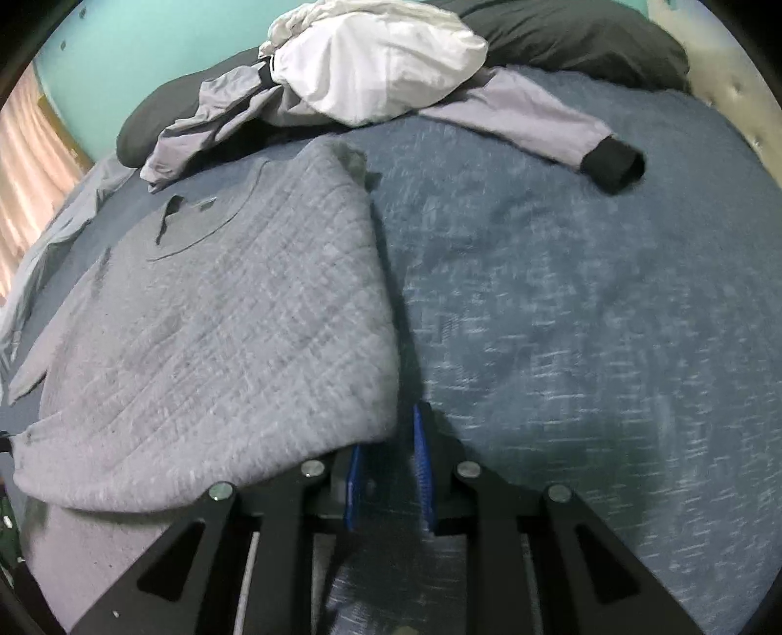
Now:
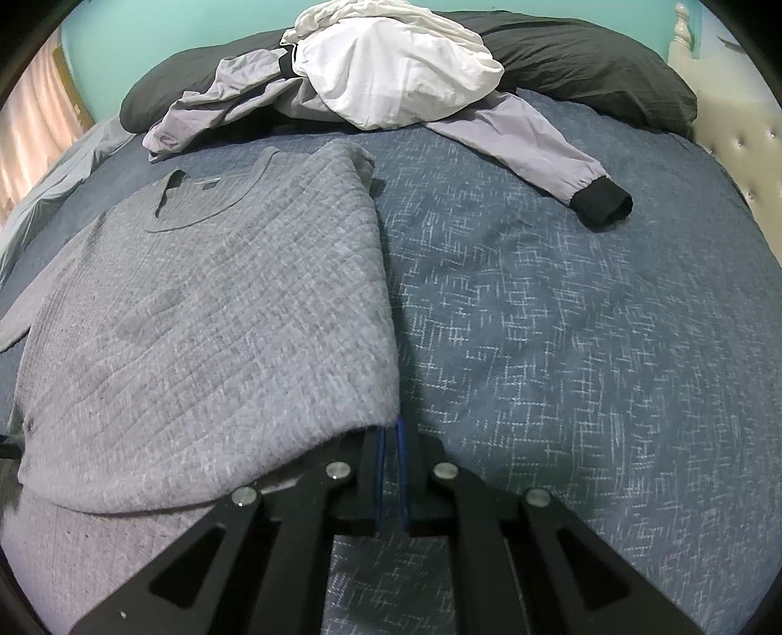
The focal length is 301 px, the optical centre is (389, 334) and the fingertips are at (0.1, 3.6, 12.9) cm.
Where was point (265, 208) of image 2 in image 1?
[253, 220]
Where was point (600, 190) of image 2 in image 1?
[609, 151]
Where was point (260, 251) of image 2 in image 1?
[251, 264]
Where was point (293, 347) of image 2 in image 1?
[281, 360]
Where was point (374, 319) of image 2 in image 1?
[373, 328]
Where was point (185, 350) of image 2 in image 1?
[182, 375]
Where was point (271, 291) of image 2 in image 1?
[261, 304]
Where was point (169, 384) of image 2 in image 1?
[169, 411]
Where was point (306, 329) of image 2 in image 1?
[295, 340]
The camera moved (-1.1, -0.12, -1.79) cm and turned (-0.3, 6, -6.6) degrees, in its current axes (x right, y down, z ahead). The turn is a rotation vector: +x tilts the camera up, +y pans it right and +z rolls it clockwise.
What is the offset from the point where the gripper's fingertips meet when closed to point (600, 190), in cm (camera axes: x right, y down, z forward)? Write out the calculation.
In image 1: (609, 151)
Lens distortion: too large to triangulate
Depth by eye ≈ 19.1 cm
Right of the camera ≈ 18.5 cm
Down from the camera ≈ -12.6 cm
From the fingertips = (right, down, depth) - fingertips = (18.5, -12.6, 19.1) - (0.1, 3.6, 12.9) = (18.4, -16.2, 6.2) cm
Between the fingers? no
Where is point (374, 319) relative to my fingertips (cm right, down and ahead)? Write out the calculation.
In image 1: (373, 328)
Lens distortion: small
Without the rotation = (373, 328) rotated by (0.3, -6, 6.6) degrees = (342, 323)
Shift in x = 342 - 374 = -32 px
Pixels from centre = 342 - 389 = -47 px
Depth = (focal length * move right - pixels from centre * move ahead) / shift = (301 * (-1.1) - (-47) * (-1.79)) / (-32) = (-331.1 - 84.13) / (-32) = -415.23 / (-32) = 13.0 cm
Right of the camera = (x - centre x) * depth / focal length = (374 - 389) * 13.0 / 301 = -0.6 cm
Down from the camera = (y - centre y) * depth / focal length = (319 - 334) * 13.0 / 301 = -0.6 cm
From the fingertips = (right, down, depth) - fingertips = (-0.6, -0.6, 13.0) - (0.1, 3.6, 12.9) = (-0.7, -4.2, 0.1) cm
Between the fingers? no
